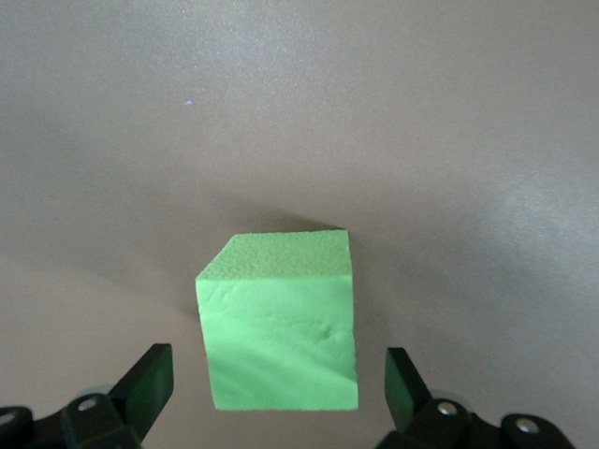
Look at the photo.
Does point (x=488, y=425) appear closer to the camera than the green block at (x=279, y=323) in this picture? yes
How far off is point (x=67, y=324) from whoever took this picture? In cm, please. Somewhere near 21.7cm.
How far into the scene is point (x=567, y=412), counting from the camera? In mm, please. 208mm from the camera.
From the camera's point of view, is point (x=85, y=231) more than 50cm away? no
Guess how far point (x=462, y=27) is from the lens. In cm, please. It's about 16.2cm away.
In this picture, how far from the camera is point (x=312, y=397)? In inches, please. I'd estimate 5.8in.
